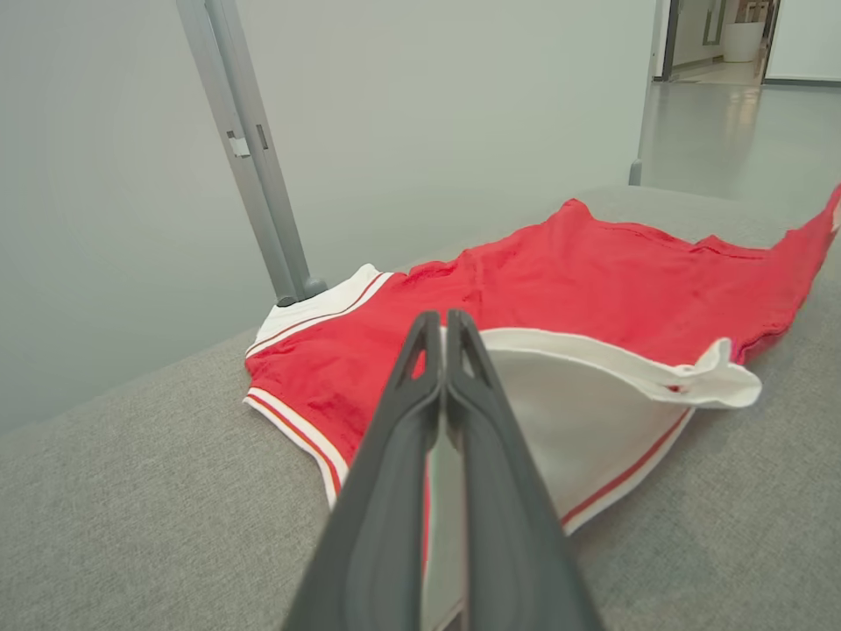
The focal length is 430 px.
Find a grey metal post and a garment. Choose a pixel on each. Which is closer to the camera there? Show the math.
Grey metal post: pixel (212, 23), depth ~ 53.6 cm
Garment: pixel (625, 314), depth ~ 34.1 cm
Compare the depths: 34.1 < 53.6
Closer: garment
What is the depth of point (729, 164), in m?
2.010
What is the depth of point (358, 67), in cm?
66.4
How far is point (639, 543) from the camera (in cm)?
20.0
